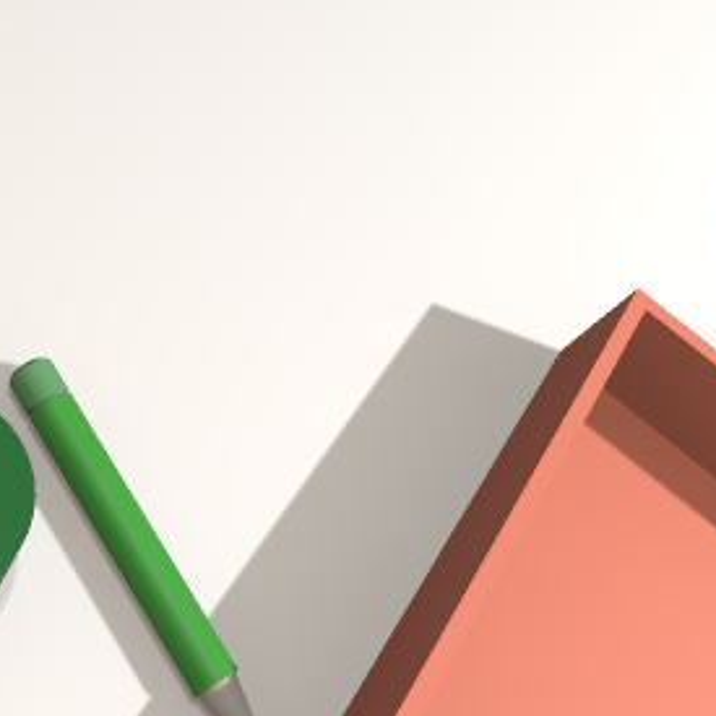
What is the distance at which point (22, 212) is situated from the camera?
0.783ft

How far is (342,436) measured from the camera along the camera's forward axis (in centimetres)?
24.6

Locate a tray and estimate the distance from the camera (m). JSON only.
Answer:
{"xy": [626, 691], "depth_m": 0.244}

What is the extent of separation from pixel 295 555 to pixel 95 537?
40 mm

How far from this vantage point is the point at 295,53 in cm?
29.0

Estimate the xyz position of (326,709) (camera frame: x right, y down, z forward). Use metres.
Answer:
(-0.006, 0.065, 0.219)

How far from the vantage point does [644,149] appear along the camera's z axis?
1.071 feet

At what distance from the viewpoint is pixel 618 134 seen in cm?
32.5

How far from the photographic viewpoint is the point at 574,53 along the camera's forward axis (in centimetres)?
33.3

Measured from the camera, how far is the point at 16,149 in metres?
0.24

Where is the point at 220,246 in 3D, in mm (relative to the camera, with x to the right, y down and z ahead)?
(-30, -24, 255)

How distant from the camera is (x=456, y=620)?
8.00 inches

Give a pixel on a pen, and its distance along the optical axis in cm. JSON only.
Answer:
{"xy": [139, 553], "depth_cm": 20.8}
